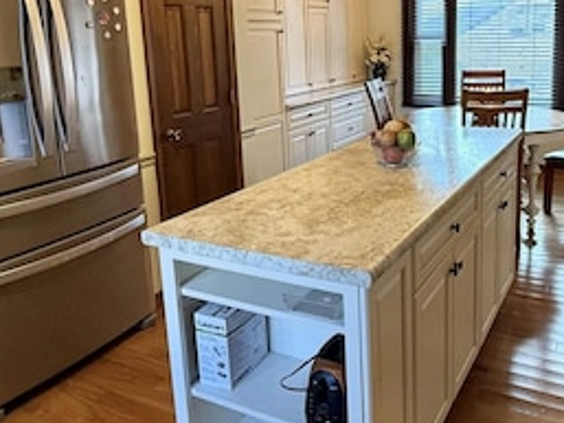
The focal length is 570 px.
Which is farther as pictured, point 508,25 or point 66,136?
point 508,25

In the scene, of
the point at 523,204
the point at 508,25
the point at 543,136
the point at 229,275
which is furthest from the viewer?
the point at 508,25

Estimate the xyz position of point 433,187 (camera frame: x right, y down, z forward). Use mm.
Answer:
(499, -90, 1804)

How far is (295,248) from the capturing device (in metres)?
1.40

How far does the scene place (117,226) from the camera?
104 inches

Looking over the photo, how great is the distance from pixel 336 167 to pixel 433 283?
64cm

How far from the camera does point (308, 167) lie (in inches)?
85.8

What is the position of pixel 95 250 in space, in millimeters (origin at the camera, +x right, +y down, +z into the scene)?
(-789, 144, 2568)

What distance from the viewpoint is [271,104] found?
3.83 meters

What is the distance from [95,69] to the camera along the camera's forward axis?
2.40m

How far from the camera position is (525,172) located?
11.9 feet

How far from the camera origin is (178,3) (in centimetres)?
292

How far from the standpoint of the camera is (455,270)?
6.06ft

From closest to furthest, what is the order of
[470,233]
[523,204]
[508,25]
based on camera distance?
1. [470,233]
2. [523,204]
3. [508,25]

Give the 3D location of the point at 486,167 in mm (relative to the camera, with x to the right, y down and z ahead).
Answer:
(768, -175, 2044)

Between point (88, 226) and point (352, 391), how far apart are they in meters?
1.52

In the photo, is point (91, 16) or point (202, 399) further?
point (91, 16)

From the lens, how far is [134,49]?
2712 millimetres

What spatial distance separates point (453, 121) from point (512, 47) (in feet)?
8.32

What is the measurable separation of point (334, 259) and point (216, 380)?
63 cm

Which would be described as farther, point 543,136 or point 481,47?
point 481,47

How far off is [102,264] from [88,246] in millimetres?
151

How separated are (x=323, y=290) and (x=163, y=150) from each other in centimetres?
177
